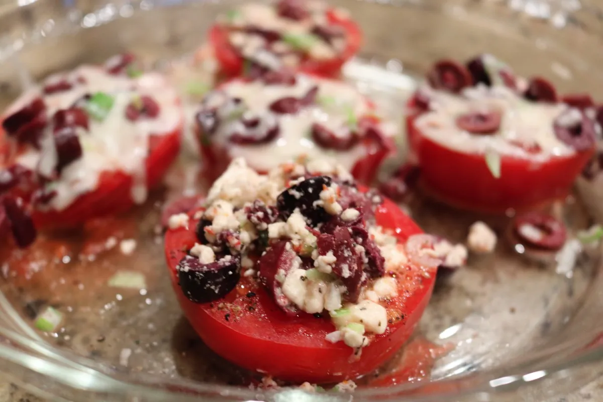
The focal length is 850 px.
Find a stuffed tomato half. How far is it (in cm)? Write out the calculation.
Pixel: (300, 272)
Edges: (165, 242), (428, 298)
Size in pixels = √((428 − 165)² + (298 − 242)²) = 269 px
Actual size ≈ 6.7 cm
Depth = focal length × actual size ÷ size in pixels = 850 × 6.7 ÷ 269 = 21.2 cm
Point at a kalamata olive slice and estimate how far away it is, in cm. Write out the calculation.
Pixel: (344, 260)
Edges: (332, 232), (358, 299)
Size in pixels = √((358 − 332)² + (299 − 232)²) = 72 px
Actual size ≈ 1.7 cm
Depth = focal length × actual size ÷ size in pixels = 850 × 1.7 ÷ 72 = 20.1 cm
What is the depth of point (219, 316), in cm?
20.9
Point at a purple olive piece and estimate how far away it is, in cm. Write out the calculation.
Pixel: (273, 267)
Edges: (275, 241), (283, 310)
Size in pixels = √((283 − 275)² + (310 − 241)²) = 69 px
Actual size ≈ 1.7 cm
Depth = focal length × actual size ÷ size in pixels = 850 × 1.7 ÷ 69 = 20.9 cm
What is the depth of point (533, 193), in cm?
28.1
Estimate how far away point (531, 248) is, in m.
0.274
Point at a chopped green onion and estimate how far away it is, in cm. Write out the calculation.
Pixel: (300, 40)
Edges: (283, 39), (317, 41)
Size in pixels = √((317 − 283)² + (41 − 39)²) = 34 px
Actual size ≈ 1.3 cm
Depth = focal length × actual size ÷ size in pixels = 850 × 1.3 ÷ 34 = 32.5 cm
